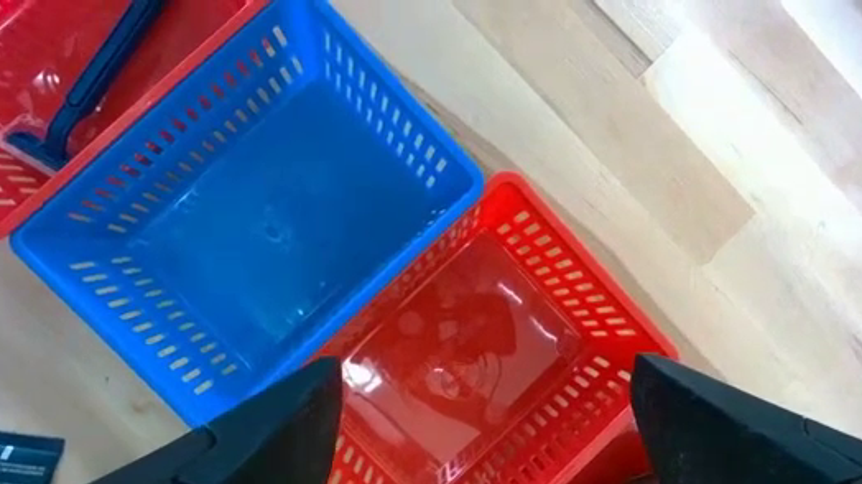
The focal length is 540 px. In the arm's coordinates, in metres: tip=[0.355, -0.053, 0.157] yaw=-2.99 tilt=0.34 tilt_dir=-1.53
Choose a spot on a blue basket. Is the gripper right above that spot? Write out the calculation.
Blue basket: pixel (254, 247)
Where the gripper would land: (456, 325)
Offset right in the image: about -0.100 m
Offset up in the image: about 0.038 m
Image right, in the arm's axes = (cos(yaw), sin(yaw)) = (cos(-2.99), sin(-2.99)) = (-0.989, -0.151)
Image up, in the arm's axes = (-sin(yaw), cos(yaw)) = (0.151, -0.989)
Move = offset right * image right + offset up * image up = -0.100 * (-0.989, -0.151) + 0.038 * (0.151, -0.989) = (0.105, -0.022) m
Goal = tip + move = (0.355, -0.053) + (0.105, -0.022) = (0.460, -0.075) m
Distance to move = sqrt(0.105^2 + (-0.022)^2) = 0.107 m
Lined up (within 0.02 m)? 0.107 >= 0.02, so no
